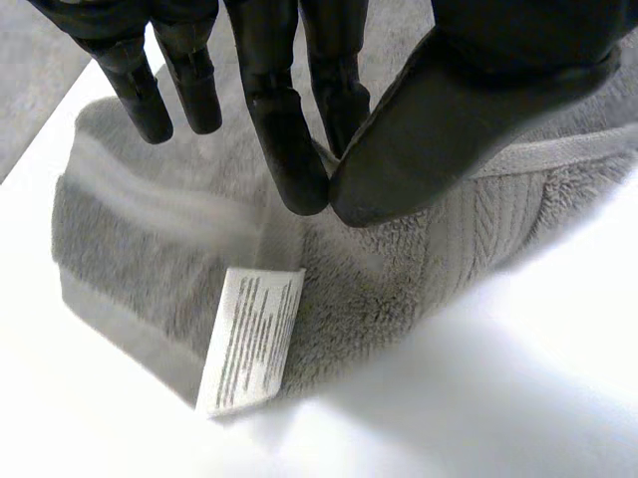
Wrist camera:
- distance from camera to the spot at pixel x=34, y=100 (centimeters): 53.3
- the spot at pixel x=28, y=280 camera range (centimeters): 35.9
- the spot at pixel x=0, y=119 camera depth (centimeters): 51.0
